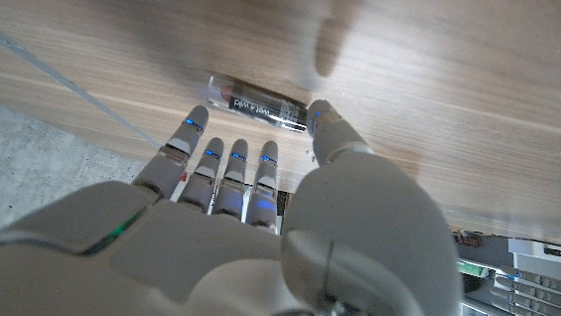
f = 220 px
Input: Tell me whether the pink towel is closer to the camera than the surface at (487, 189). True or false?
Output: I don't see a pink towel.
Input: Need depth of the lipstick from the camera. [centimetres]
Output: Its depth is about 15.6 cm.
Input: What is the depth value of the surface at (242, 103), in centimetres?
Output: The surface at (242, 103) sits about 15.5 cm away.
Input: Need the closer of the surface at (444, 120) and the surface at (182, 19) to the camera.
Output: Looks like the surface at (182, 19).
